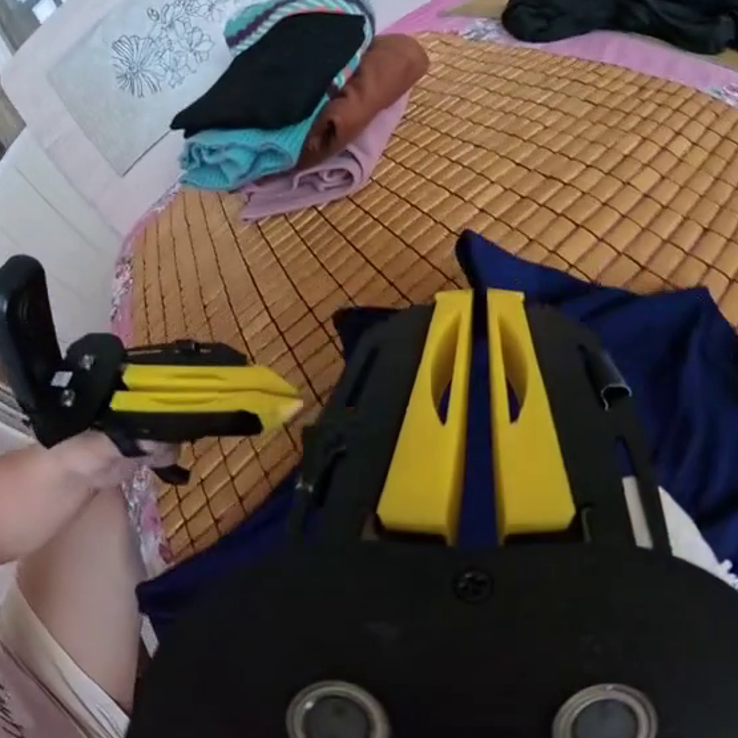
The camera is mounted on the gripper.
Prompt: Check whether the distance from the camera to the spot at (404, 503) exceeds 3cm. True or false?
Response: true

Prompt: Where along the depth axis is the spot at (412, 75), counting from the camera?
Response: 45.3cm

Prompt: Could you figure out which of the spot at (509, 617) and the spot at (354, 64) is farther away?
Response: the spot at (354, 64)

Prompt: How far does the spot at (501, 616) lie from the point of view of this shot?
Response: 4.5cm

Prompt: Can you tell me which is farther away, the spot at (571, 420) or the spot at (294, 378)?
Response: the spot at (294, 378)

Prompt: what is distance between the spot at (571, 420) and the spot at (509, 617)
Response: 4.2cm

